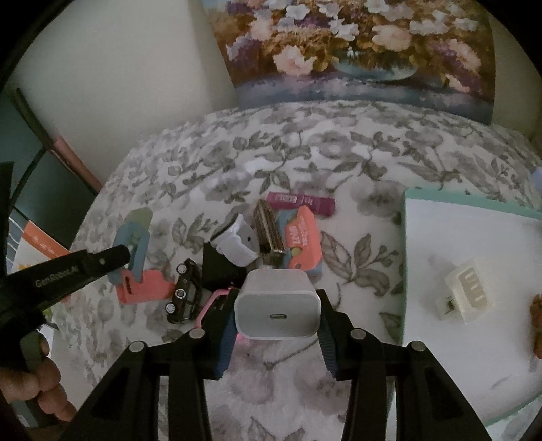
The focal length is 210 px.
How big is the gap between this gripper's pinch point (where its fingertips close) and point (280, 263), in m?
0.064

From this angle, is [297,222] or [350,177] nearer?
[297,222]

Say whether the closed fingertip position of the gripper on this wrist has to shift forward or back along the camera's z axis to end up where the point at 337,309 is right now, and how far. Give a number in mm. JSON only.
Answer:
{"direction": "forward", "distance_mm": 44}

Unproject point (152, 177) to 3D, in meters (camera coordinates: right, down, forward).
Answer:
(-0.277, -0.139, 0.399)

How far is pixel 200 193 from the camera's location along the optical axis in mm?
295

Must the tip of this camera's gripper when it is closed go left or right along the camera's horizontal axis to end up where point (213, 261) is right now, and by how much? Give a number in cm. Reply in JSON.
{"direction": "left", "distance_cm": 6.2}

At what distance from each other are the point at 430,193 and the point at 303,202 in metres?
0.141

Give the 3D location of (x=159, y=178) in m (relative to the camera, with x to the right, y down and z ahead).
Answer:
(-0.245, -0.129, 0.383)

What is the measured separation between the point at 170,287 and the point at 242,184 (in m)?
0.168

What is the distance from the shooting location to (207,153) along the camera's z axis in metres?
0.365

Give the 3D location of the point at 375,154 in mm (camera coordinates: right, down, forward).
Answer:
(137, -115, 244)

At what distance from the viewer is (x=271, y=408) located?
14.2cm

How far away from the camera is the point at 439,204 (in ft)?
0.559

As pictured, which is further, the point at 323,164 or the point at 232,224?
the point at 323,164

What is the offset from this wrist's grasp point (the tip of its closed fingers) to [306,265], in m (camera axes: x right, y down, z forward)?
(0.027, -0.013, 0.051)

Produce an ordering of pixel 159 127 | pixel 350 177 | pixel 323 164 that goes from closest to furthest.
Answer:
pixel 350 177
pixel 323 164
pixel 159 127

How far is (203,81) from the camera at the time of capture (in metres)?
0.429

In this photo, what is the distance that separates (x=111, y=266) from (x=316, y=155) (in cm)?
27.7

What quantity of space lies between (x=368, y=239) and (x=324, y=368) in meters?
0.130

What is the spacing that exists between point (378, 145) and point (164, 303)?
1.176 ft

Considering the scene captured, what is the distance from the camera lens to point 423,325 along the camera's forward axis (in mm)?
137

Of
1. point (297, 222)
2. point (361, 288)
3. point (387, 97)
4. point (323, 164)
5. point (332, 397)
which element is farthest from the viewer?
point (387, 97)

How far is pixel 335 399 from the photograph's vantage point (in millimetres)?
133

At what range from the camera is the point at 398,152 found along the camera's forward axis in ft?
0.774

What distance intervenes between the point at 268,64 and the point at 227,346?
472 millimetres

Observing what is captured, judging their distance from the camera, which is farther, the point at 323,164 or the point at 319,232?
the point at 323,164

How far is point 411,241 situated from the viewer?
0.576ft
